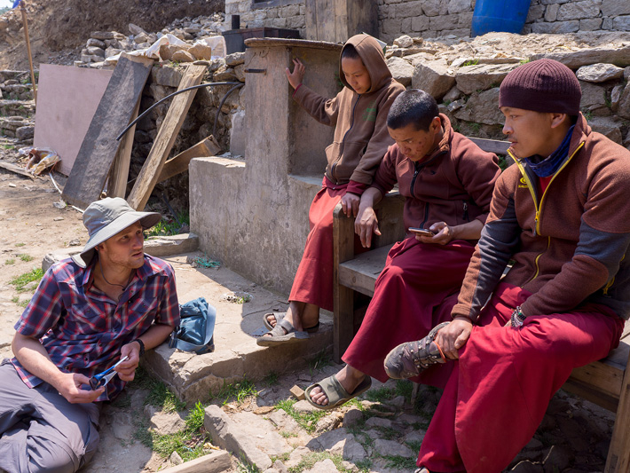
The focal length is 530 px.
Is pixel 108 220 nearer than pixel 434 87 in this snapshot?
Yes

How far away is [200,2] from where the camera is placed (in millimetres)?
14875

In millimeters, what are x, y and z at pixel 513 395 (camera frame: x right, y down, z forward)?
(690, 553, 1837)

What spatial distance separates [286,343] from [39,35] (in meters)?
18.2

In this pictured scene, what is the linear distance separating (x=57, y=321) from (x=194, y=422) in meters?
0.88

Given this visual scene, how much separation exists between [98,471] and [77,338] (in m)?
0.66

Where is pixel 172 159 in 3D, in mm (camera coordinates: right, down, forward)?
(-1714, -929, 6352)

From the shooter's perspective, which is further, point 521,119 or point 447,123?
point 447,123

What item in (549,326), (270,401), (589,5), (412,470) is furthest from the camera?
(589,5)

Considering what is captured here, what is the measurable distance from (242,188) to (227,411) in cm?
208

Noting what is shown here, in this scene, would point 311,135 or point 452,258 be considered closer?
point 452,258

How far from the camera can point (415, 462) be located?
2.38m

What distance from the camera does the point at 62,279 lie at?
2637 mm

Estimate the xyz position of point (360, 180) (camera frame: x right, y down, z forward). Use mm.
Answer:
(269, -329, 3104)

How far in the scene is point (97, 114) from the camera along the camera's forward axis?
7.65m

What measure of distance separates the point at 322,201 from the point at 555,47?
282 centimetres

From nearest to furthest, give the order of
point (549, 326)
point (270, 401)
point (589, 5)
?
point (549, 326), point (270, 401), point (589, 5)

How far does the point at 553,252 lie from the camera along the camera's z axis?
2.10 m

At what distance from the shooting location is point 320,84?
3.95 m

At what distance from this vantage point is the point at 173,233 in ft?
20.5

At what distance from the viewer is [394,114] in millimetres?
2600

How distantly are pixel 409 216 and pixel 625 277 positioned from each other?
1105 millimetres

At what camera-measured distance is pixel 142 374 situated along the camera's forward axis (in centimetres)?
321
